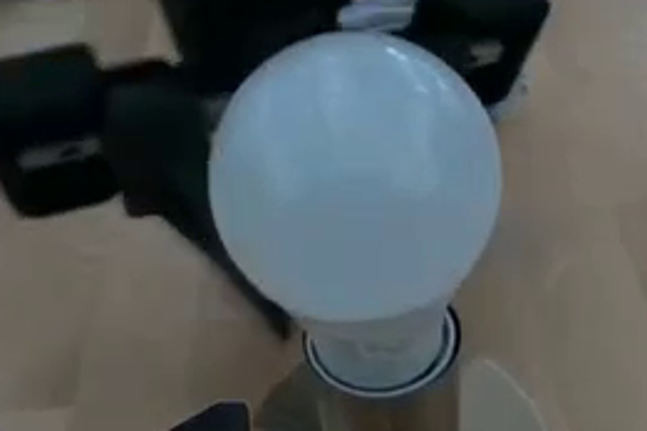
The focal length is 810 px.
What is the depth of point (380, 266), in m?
0.15
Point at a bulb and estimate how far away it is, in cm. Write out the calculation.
Location: (350, 179)
Endpoints: (261, 65), (453, 295)
Size in the image = sqrt((453 - 261)^2 + (295 - 65)^2) = 300 px
Physical size ≈ 5.6 cm
Depth = focal length * physical size / size in the image = 810 * 5.6 / 300 = 15.1 cm
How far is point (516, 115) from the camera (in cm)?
38.9
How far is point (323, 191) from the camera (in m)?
0.14
